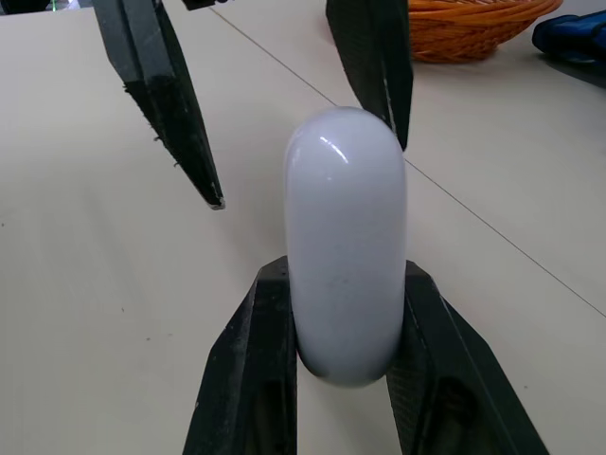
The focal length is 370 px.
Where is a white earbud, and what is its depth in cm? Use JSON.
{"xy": [346, 179], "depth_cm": 6.1}
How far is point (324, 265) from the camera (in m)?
0.063
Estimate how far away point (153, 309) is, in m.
0.180
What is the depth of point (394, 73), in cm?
9.2
